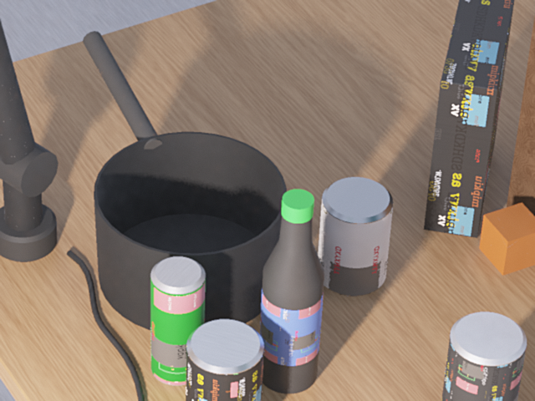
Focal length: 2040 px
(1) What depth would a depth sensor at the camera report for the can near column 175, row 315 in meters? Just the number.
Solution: 1.98
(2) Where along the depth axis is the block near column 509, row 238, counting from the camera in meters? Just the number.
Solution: 2.17
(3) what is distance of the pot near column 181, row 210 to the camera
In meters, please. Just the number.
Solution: 2.25
